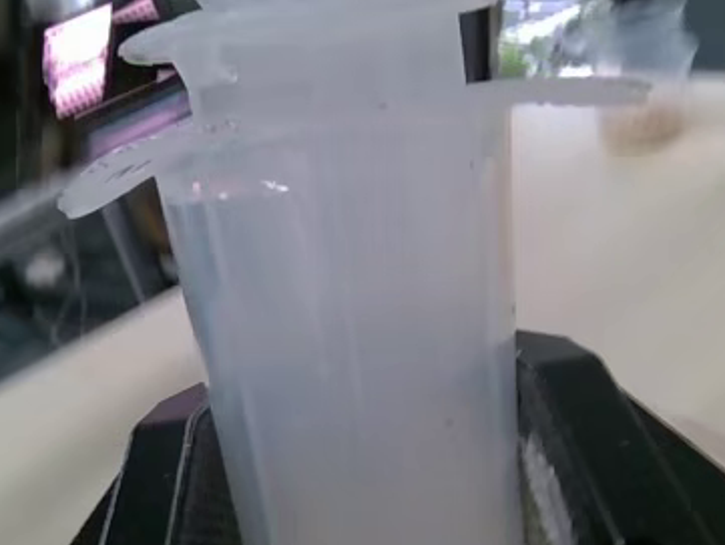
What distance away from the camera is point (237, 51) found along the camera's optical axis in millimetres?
75

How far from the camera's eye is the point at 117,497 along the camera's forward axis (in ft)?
0.224

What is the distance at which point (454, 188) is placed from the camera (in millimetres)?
75

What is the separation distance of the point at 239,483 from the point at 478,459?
25 mm

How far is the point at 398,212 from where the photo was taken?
2.92 inches

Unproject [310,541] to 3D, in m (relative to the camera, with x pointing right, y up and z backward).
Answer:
(-0.005, -0.028, -0.080)

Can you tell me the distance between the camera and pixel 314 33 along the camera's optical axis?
7.4cm

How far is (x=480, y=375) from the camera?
3.10 inches

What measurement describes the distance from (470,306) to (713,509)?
0.089ft

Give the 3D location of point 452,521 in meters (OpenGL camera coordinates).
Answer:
(0.009, -0.026, -0.081)

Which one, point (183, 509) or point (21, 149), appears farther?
point (21, 149)

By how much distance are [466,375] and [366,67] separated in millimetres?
31

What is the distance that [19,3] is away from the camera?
0.201 m

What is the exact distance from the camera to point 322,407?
0.077 meters

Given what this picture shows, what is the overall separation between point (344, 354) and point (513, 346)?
0.018 meters

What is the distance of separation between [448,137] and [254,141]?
0.058ft

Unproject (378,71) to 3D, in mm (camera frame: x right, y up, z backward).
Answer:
(1, 18, -74)

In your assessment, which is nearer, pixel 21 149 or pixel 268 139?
pixel 268 139

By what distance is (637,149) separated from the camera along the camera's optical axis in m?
0.628
